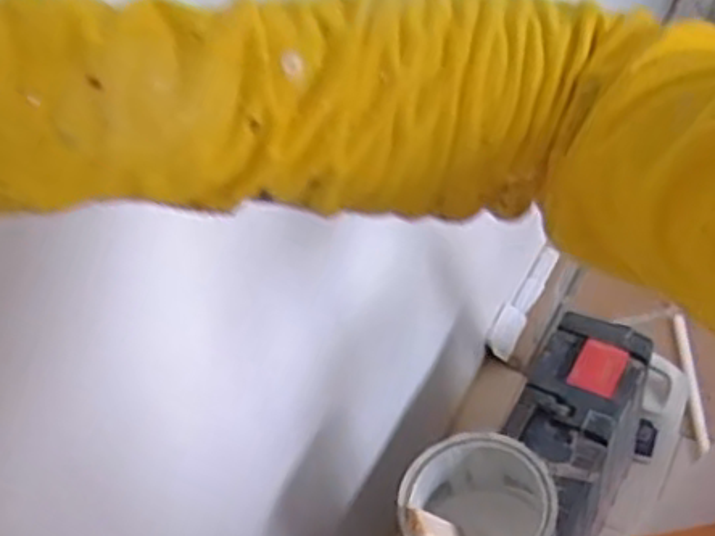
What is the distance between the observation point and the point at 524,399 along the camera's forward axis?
133.8 cm

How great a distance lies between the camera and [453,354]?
1.790m

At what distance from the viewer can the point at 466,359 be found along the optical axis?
1801 mm

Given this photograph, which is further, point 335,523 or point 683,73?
point 335,523

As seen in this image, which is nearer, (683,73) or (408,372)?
(683,73)

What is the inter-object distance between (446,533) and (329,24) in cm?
80.0

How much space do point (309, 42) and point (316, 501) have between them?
48.98 inches

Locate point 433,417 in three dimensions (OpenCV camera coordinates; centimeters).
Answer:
(15.1, 29.3, 181.9)

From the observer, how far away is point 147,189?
310 mm

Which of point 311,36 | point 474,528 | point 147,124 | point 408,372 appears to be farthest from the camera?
point 408,372

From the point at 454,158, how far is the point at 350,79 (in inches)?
1.98

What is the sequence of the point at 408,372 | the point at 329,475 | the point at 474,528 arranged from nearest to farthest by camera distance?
the point at 474,528 < the point at 329,475 < the point at 408,372

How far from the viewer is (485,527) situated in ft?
3.660

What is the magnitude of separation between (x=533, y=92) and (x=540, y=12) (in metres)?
0.036

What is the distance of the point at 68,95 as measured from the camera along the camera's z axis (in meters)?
0.282

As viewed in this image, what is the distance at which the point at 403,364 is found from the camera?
1765 mm

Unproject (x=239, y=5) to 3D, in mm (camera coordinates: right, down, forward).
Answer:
(-38, -85, 316)

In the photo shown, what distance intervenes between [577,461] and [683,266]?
40.04 inches

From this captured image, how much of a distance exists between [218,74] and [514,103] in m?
0.108

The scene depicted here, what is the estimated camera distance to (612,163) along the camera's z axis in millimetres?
326

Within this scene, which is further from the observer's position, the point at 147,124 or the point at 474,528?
the point at 474,528

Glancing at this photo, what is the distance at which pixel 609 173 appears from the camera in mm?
325

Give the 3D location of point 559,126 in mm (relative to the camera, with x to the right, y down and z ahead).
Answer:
(76, -53, 349)
